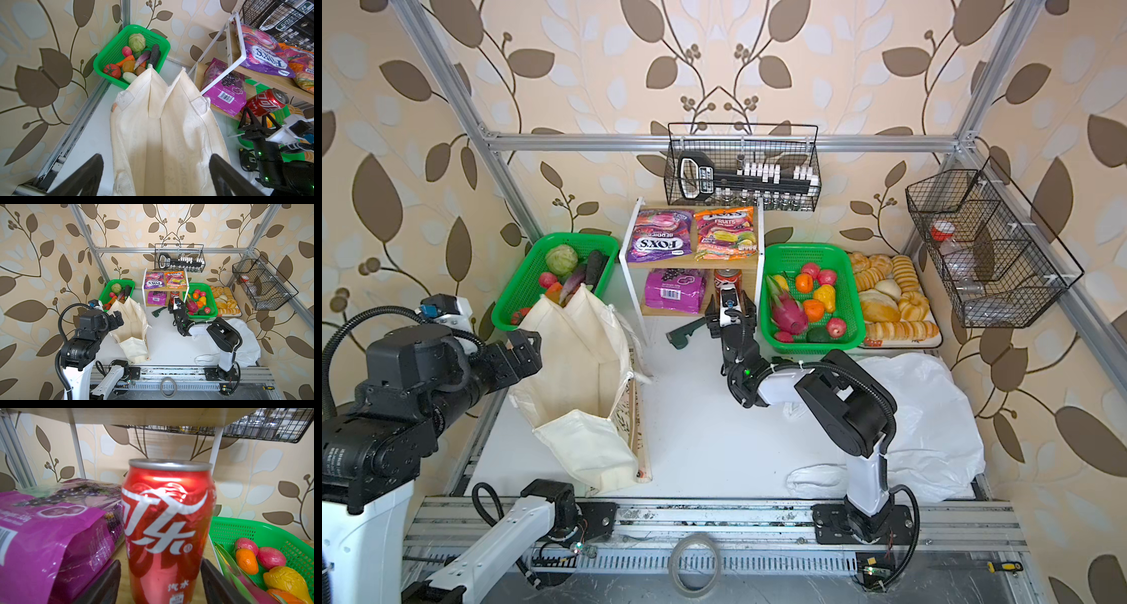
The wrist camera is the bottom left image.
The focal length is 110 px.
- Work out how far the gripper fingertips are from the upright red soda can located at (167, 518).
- 0.06 m
